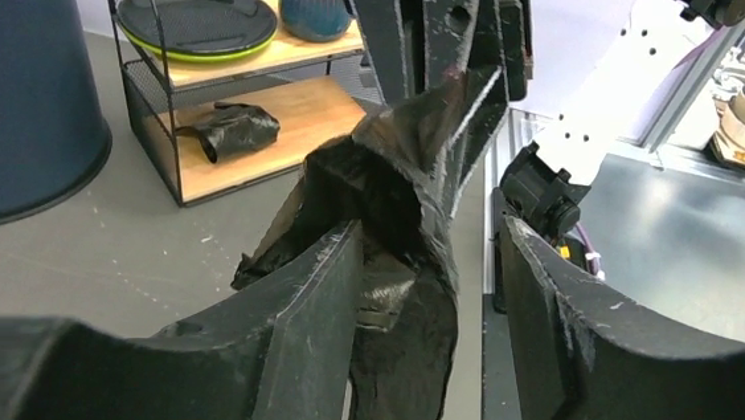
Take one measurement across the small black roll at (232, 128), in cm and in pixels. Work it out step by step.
Actual size ≈ 9.3 cm
Endpoints: (197, 139), (273, 116)
Apparent size = sqrt((273 - 197)^2 + (139 - 116)^2) = 79 px
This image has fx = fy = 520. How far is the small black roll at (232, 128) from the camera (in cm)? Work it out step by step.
Depth = focal length * actual size / apparent size = 520 * 9.3 / 79 = 61.2 cm
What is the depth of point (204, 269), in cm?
53.0
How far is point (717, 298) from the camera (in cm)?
66.9
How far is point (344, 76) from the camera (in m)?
0.83
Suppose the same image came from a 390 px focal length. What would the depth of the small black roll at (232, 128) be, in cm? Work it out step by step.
Depth = focal length * actual size / apparent size = 390 * 9.3 / 79 = 45.9 cm
